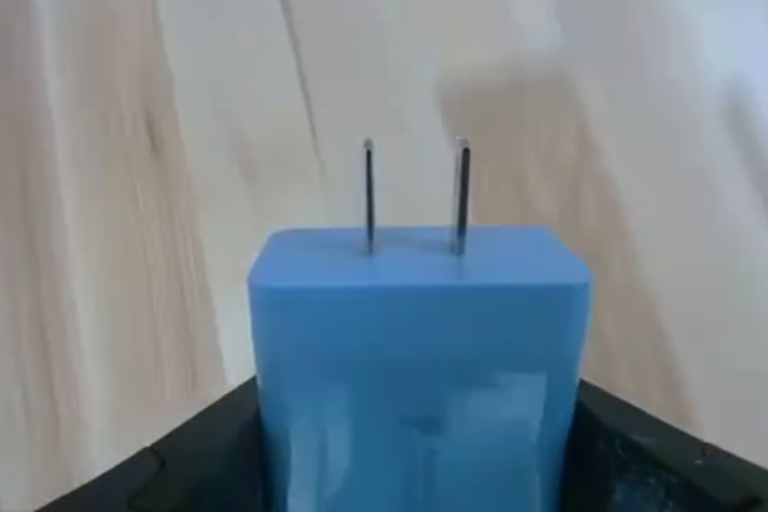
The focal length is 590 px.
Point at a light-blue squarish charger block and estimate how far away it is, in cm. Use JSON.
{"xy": [420, 341], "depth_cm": 7.8}
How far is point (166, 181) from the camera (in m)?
0.20
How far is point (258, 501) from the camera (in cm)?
8.7
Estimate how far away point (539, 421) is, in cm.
8.1
